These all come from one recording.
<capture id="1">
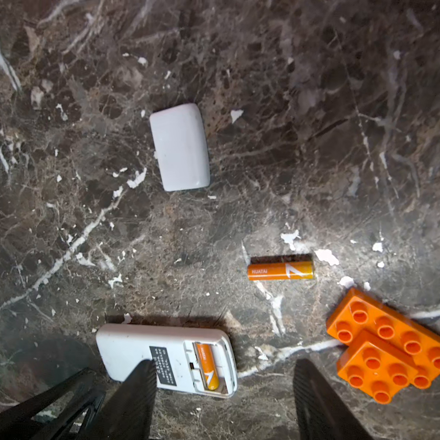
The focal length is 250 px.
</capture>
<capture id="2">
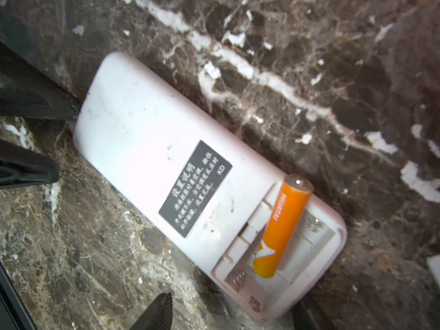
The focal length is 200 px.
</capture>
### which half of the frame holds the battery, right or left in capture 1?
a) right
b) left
a) right

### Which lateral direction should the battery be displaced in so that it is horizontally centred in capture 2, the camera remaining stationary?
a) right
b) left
b) left

